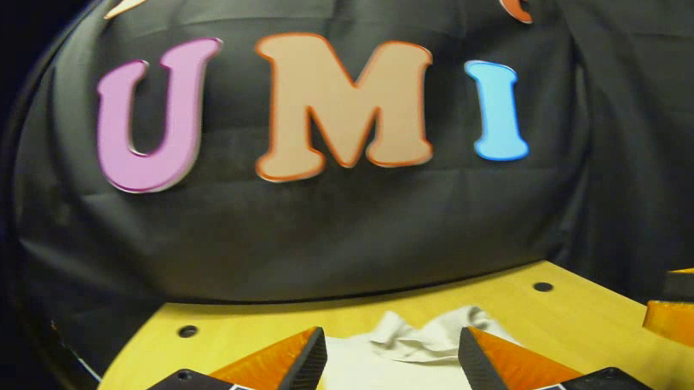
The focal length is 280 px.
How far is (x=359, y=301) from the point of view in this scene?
54.6 cm

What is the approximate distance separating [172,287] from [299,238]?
0.31 m

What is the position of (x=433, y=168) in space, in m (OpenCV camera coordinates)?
(0.160, -0.059, 0.489)

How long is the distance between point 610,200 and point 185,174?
105.1 cm

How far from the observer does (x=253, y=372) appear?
8.2cm

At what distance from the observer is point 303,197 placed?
1.487 feet

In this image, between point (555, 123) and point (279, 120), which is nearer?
point (279, 120)

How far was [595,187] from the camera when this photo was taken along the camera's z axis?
55.9 cm

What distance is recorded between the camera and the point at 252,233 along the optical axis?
448mm

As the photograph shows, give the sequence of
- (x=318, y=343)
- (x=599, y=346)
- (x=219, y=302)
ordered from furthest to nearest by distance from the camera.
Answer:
(x=219, y=302)
(x=599, y=346)
(x=318, y=343)

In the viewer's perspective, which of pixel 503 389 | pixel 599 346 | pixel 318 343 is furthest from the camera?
pixel 599 346

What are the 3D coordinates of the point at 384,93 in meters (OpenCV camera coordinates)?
(0.057, -0.201, 0.439)

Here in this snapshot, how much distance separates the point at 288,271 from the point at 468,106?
49.7cm

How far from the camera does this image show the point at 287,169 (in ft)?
1.42

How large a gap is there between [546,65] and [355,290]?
0.79 meters

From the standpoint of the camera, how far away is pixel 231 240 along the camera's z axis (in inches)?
17.42

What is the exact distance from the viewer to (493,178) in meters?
0.50

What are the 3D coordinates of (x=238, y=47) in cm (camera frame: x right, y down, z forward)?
(-19.3, -27.6, 36.6)

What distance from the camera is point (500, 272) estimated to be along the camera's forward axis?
1.933ft

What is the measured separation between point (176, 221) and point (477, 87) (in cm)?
63.4

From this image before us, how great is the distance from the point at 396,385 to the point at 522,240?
0.48 metres

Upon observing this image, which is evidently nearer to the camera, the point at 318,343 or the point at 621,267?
the point at 318,343

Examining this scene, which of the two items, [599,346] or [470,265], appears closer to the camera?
[599,346]
